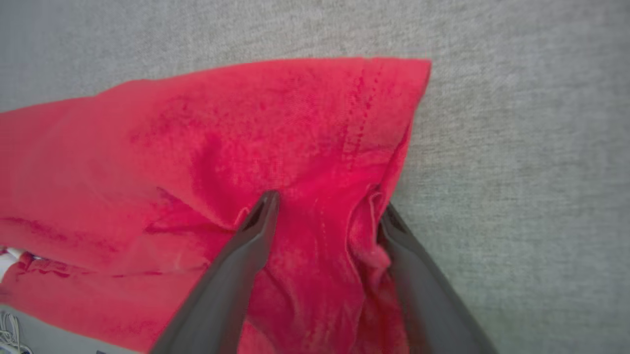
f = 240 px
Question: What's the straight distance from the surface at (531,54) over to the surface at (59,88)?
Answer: around 24.9 centimeters

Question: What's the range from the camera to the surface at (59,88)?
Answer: around 15.0 centimeters

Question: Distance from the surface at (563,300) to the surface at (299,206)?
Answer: around 10.2 centimeters

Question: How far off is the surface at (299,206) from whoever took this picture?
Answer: around 10.2 centimeters

